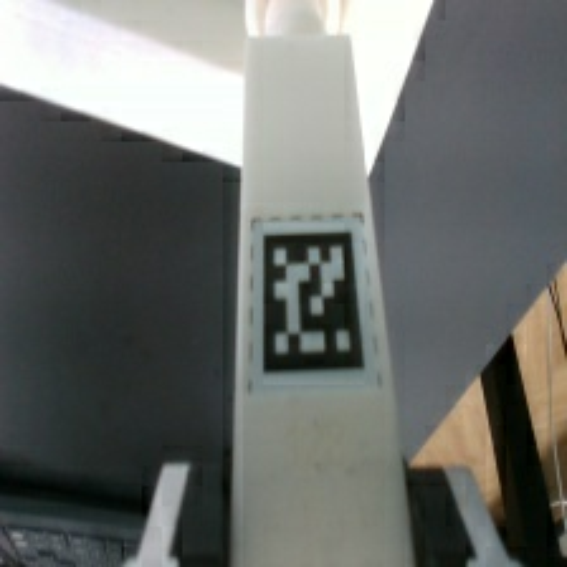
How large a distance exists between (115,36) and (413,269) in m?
0.188

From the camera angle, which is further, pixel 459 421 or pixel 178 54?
pixel 459 421

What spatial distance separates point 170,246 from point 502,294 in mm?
221

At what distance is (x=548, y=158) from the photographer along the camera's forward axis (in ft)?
0.714

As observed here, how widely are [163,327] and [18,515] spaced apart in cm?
26.0

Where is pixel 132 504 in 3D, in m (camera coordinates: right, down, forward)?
(-0.170, 0.140, 0.440)

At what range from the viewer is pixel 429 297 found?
0.900 feet

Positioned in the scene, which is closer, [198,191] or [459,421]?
[198,191]

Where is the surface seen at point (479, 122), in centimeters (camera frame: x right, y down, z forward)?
(9.9, -4.5, 20.6)

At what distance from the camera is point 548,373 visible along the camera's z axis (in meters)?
1.494

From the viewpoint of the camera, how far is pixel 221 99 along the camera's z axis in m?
0.166

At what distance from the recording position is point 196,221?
9.30 inches

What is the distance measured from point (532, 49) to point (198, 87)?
0.502 feet

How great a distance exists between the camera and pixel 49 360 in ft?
0.994

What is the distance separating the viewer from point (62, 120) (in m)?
0.201

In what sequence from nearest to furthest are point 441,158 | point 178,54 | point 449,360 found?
point 178,54, point 441,158, point 449,360

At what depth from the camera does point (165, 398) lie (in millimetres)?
333

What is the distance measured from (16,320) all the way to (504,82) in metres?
0.314

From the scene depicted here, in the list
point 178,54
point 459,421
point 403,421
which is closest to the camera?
point 178,54

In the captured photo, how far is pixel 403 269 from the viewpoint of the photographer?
0.259 meters

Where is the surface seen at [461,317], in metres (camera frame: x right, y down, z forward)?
(0.124, 0.016, 0.286)

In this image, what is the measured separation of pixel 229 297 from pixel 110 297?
79 millimetres

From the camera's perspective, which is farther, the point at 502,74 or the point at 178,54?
the point at 502,74
